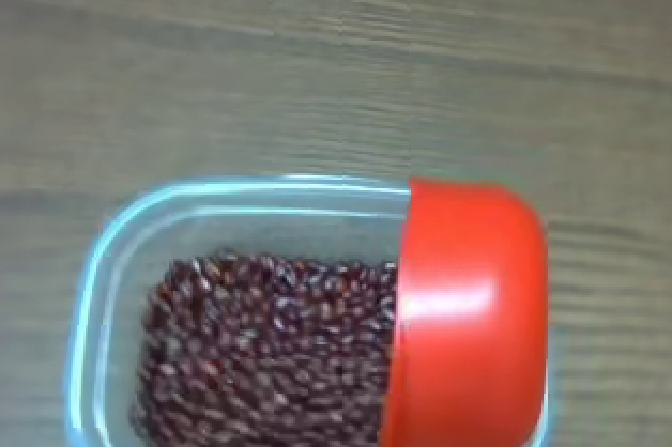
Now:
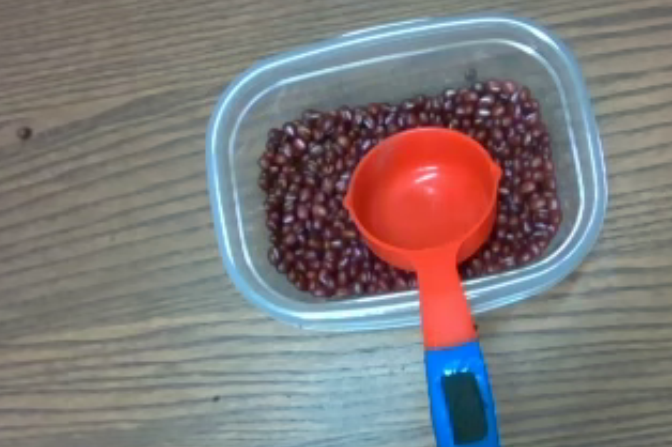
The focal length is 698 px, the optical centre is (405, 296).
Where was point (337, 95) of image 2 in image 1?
[261, 239]
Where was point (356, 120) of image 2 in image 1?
[277, 272]
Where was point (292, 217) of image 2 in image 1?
[172, 368]
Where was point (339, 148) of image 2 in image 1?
[249, 300]
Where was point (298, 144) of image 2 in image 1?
[202, 284]
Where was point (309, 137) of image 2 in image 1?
[217, 280]
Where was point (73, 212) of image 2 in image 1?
out of view
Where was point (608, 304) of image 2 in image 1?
out of view
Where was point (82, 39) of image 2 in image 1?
out of view
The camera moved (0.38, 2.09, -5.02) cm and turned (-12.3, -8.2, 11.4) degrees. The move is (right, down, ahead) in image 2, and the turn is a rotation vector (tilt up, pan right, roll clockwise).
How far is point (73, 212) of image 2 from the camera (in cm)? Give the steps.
Match in image 1: out of view, so can't triangulate
Depth by eye ≈ 36.9 cm
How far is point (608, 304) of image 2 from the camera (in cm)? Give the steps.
Match in image 1: out of view, so can't triangulate
Depth by eye ≈ 34.1 cm
